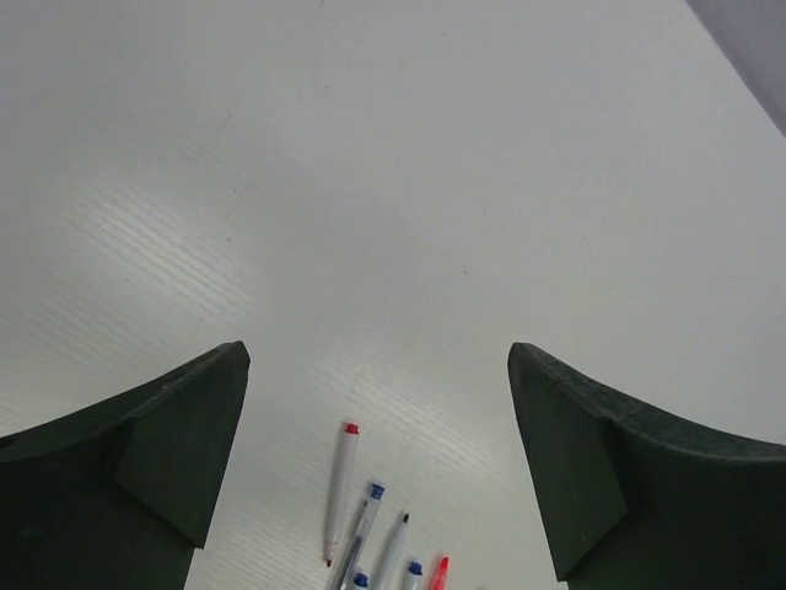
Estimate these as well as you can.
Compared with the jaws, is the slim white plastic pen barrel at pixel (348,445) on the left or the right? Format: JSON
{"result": "left"}
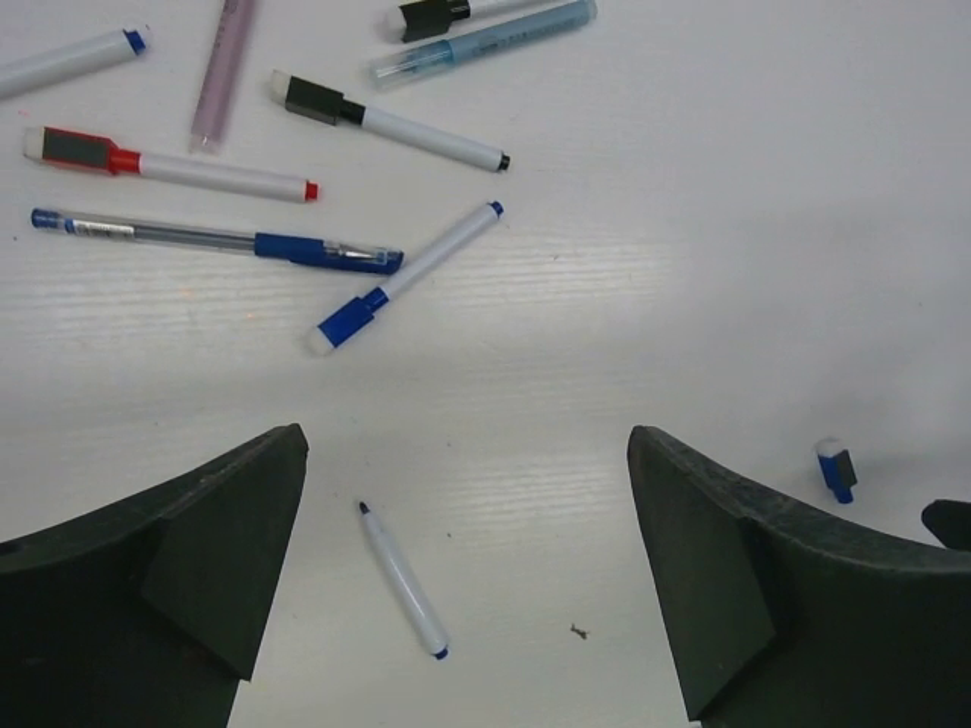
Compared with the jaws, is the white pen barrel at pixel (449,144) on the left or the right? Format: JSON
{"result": "left"}
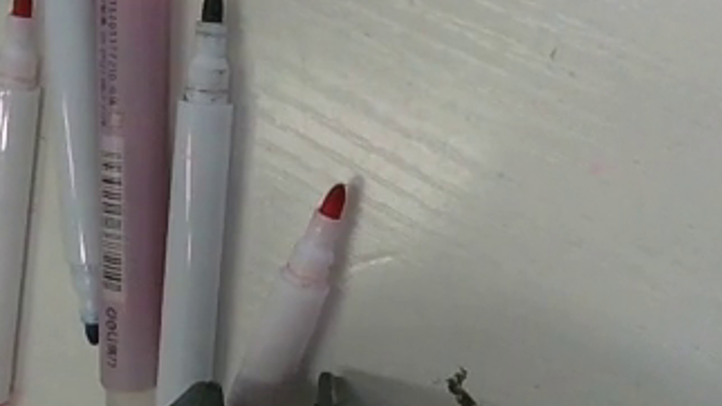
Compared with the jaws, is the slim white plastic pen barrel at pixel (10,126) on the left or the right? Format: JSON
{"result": "left"}
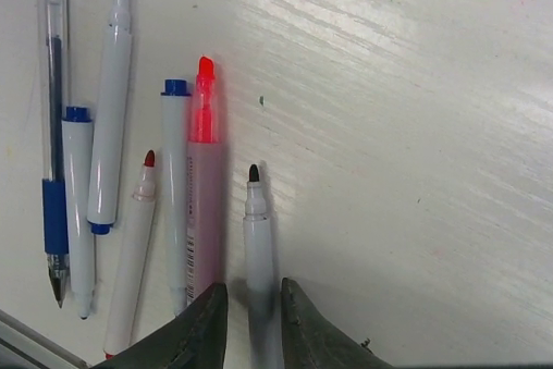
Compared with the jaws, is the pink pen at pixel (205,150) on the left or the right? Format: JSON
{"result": "left"}
